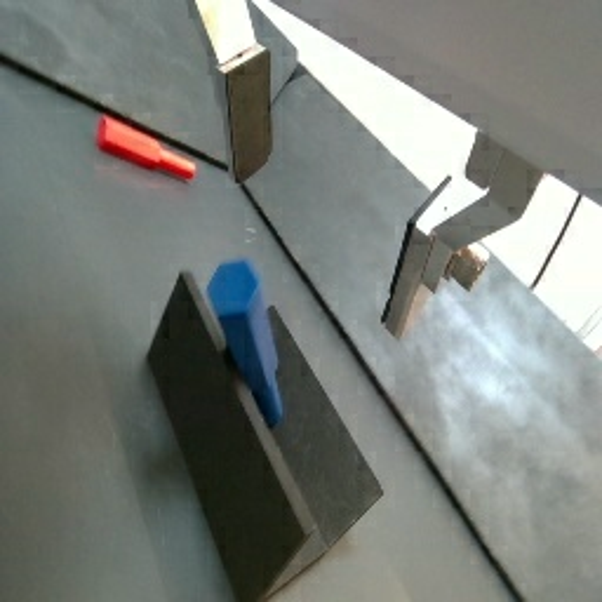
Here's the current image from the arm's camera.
the point at (19, 27) distance from lens: 331 mm
the point at (436, 384) depth (from camera): 366 mm
the point at (168, 353) camera distance: 202 mm
the point at (436, 384) / the point at (45, 212) distance: 347 mm
